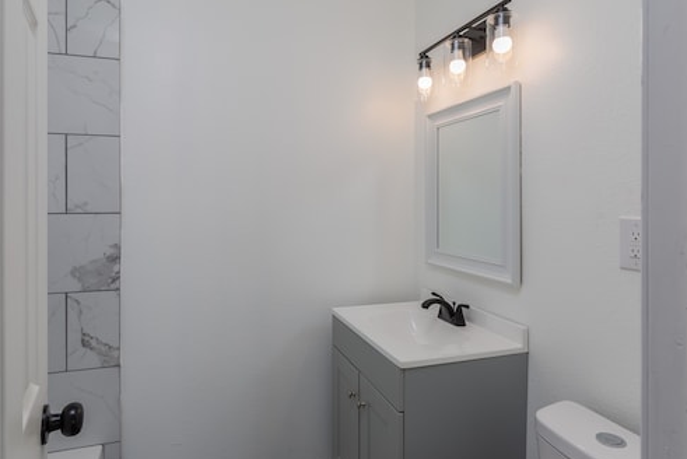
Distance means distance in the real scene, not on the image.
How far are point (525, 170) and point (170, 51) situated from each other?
1.46 m

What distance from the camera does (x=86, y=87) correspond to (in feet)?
4.63

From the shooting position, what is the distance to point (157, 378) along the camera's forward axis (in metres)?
1.61

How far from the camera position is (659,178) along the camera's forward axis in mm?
343

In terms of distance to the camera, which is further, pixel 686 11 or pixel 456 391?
pixel 456 391

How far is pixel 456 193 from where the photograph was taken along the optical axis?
5.70ft

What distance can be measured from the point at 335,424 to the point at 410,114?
1.52 m

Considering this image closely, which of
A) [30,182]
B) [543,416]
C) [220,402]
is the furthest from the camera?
[220,402]

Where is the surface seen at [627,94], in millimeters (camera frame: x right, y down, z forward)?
(732, -355, 1080)

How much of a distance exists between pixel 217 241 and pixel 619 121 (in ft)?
4.73

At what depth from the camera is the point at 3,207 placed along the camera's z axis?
1.46 feet

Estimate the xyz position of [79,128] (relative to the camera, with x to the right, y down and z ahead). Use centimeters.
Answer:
(-103, -40, 141)

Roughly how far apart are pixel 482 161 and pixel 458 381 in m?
0.81

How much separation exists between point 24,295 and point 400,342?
120 cm

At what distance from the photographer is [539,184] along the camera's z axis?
53.2 inches

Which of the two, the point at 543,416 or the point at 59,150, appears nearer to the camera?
the point at 543,416

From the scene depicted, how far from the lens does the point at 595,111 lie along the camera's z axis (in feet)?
3.81

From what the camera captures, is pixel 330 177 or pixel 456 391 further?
pixel 330 177

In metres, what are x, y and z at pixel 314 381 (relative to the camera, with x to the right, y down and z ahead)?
(-0.15, 0.70, 1.87)

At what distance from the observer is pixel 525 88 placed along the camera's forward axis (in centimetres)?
138

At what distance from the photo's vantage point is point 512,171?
56.2 inches

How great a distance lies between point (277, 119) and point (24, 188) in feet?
4.19

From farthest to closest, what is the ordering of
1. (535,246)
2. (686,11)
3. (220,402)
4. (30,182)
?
(220,402)
(535,246)
(30,182)
(686,11)
